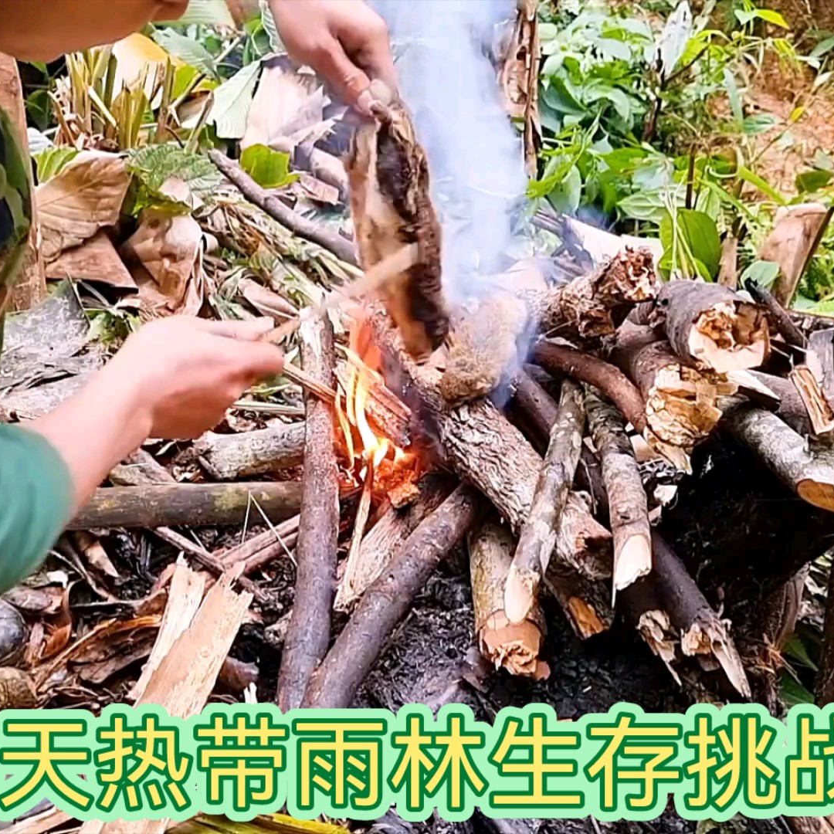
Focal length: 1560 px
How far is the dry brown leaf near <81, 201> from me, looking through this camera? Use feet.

4.5 ft

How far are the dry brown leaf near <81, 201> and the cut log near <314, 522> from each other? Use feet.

1.5 ft

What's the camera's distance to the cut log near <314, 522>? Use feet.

3.5 ft

